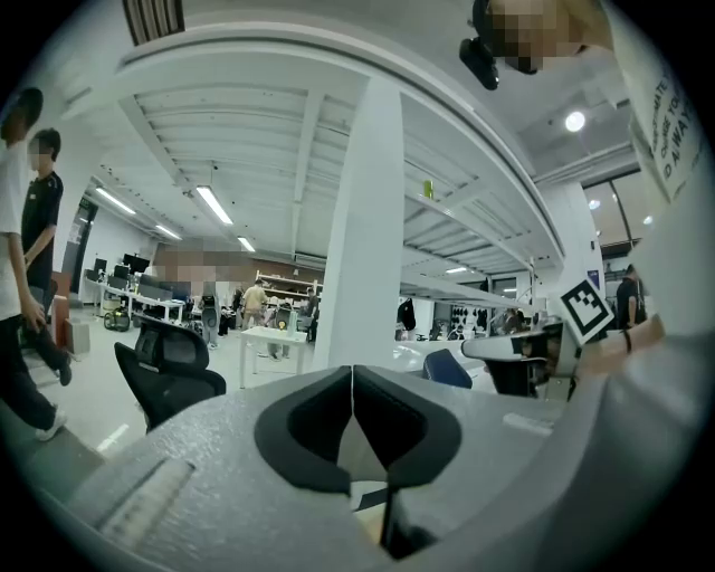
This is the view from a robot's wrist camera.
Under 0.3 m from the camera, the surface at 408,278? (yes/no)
no
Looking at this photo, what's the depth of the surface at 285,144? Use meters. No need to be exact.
Close to 1.45 m.
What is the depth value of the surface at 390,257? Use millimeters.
It's roughly 545 mm from the lens.
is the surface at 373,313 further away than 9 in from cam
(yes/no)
yes
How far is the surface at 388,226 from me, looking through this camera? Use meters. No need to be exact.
About 0.55 m.
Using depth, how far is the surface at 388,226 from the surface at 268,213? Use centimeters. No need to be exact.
It comes to 330 cm.
